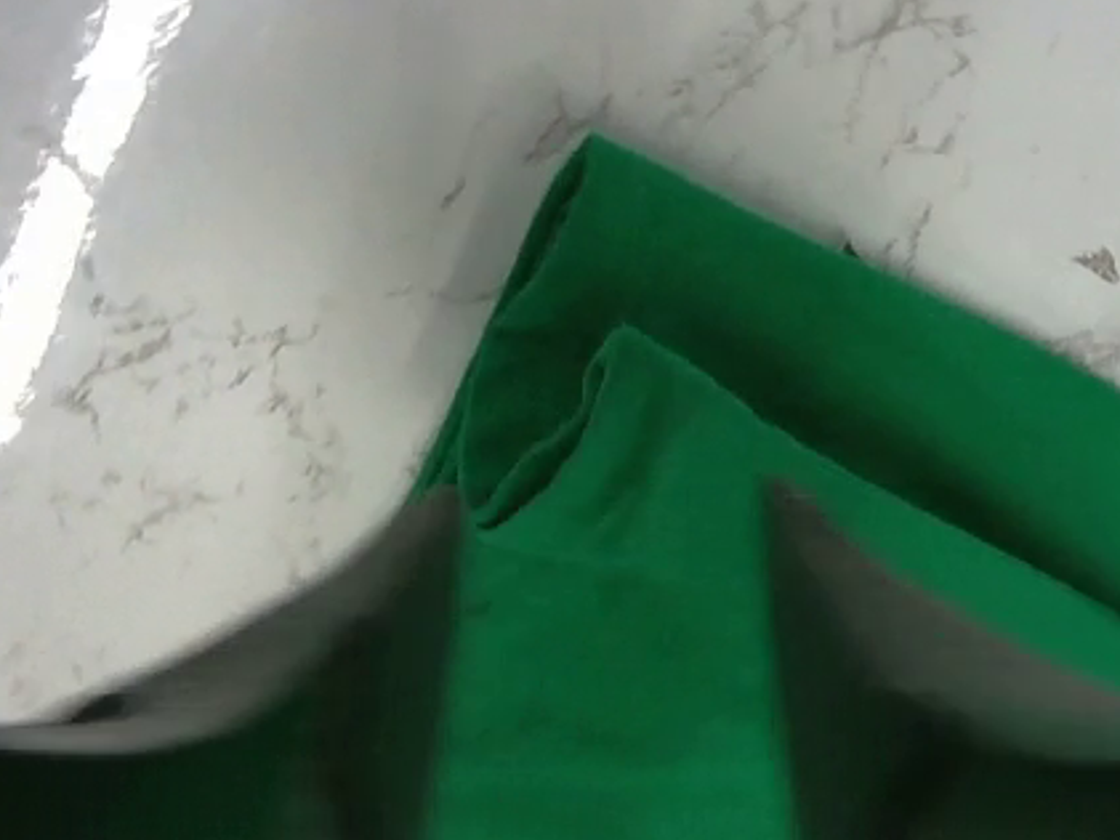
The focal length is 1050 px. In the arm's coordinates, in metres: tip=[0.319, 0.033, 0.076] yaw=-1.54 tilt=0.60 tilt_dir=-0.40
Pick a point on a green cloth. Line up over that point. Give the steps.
Green cloth: at (677, 357)
Where the gripper would land: (528, 381)
Offset right in the picture ≈ 0.028 m
Offset up in the picture ≈ 0.004 m
Picture right, in the arm's axes = (cos(yaw), sin(yaw)) = (cos(-1.54), sin(-1.54)) = (0.031, -1.000)
Picture up, in the arm's axes = (-sin(yaw), cos(yaw)) = (1.000, 0.031)
Move = offset right * picture right + offset up * picture up = 0.028 * (0.031, -1.000) + 0.004 * (1.000, 0.031) = (0.005, -0.028) m
Target = tip + move = (0.319, 0.033) + (0.005, -0.028) = (0.324, 0.005) m
Length of the move = sqrt(0.005^2 + (-0.028)^2) = 0.028 m
Lined up before moving (within 0.02 m)? 0.028 >= 0.02, so no
